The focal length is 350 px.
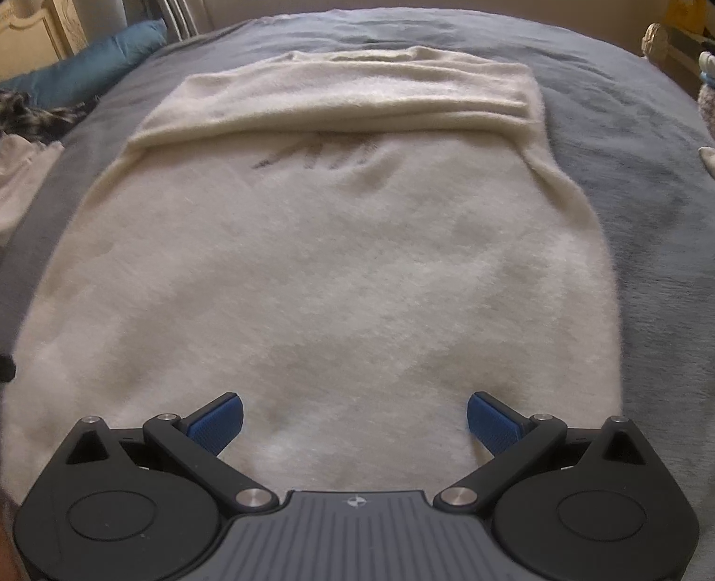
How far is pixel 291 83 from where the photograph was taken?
32.2 cm

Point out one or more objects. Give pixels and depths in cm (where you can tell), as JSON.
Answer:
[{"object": "grey bed", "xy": [666, 252]}, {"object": "cream sweater", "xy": [341, 281], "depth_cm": 19.7}]

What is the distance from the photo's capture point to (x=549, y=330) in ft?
0.538

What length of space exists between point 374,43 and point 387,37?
5.4 centimetres

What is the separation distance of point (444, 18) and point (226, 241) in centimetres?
72.8

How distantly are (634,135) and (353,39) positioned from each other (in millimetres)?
455

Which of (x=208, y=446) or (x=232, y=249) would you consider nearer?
(x=208, y=446)

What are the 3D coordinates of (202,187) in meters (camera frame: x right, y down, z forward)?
(-0.126, -0.086, 0.260)

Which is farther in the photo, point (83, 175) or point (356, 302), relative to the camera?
point (83, 175)

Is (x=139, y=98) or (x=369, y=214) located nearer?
(x=369, y=214)

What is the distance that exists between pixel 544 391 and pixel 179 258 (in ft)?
0.774

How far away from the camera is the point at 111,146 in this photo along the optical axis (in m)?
0.381

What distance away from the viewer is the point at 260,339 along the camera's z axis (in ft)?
0.598

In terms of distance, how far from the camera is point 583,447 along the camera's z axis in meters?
0.072

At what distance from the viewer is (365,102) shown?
0.270m

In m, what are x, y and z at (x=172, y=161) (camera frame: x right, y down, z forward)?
(-0.178, -0.128, 0.290)

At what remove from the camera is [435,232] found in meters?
0.210

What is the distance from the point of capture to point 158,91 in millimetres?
489
